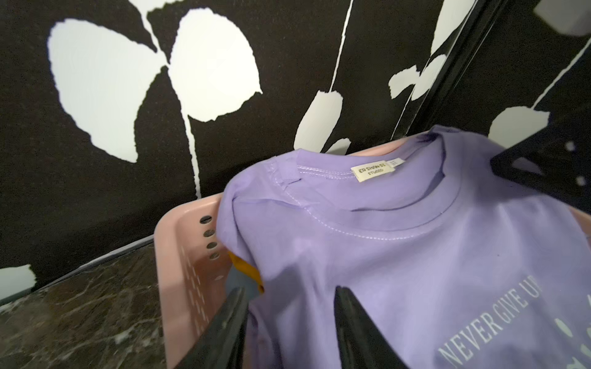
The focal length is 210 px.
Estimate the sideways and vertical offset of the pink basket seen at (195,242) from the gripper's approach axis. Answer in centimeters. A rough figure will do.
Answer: Left: 7 cm / down: 3 cm.
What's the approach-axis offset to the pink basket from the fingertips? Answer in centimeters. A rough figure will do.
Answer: 6 cm.
